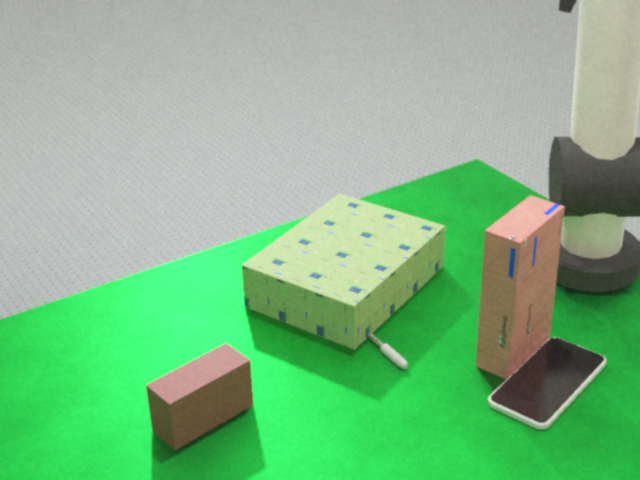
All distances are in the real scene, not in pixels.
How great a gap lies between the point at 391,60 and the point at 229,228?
136.4cm

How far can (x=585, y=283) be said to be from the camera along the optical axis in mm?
1285

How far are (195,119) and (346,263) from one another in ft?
7.946

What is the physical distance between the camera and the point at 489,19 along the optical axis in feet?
14.407

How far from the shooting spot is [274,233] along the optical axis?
1.432m

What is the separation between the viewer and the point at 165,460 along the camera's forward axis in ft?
3.452

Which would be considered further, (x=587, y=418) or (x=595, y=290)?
(x=595, y=290)

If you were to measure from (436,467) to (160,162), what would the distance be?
7.884 feet

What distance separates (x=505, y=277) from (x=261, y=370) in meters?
0.293

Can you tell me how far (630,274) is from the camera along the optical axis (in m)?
1.290

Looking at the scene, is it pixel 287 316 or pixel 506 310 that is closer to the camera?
pixel 506 310

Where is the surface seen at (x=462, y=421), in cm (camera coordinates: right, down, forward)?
(14.9, 19.0, 109.3)

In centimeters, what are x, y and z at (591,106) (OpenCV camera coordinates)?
(31.7, -15.6, 121.9)

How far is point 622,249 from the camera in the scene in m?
1.311

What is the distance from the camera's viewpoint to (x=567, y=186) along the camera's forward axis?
123.5 cm

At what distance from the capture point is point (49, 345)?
1.223 m

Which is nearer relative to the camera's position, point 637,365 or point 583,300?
point 637,365
